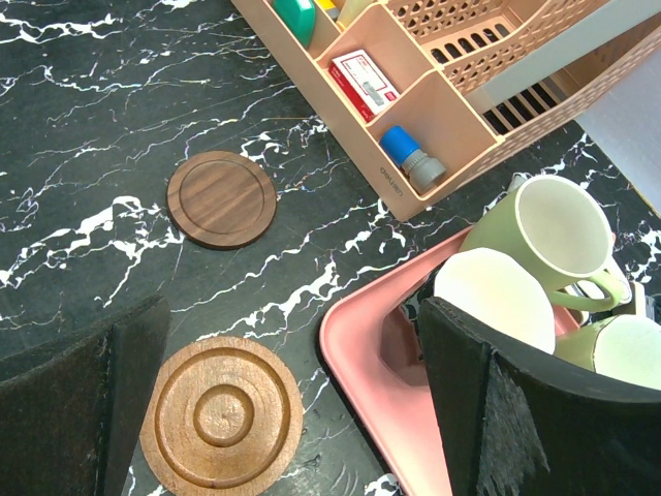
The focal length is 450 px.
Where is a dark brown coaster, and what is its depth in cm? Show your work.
Pixel: (221, 188)
Endpoints: (167, 200), (276, 200)
Size in the image = 276 - 167 = 109 px
Physical size ≈ 8.7 cm
Distance = focal length * physical size / size in the image = 450 * 8.7 / 109 = 35.9 cm
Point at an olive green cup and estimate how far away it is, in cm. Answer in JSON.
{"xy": [543, 226], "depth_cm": 34.7}
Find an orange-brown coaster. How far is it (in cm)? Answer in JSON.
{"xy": [221, 431], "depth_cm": 30.3}
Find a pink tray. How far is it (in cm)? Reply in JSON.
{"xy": [370, 348], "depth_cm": 35.4}
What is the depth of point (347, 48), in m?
0.41
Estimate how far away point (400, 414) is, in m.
0.34
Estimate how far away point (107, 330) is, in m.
0.11
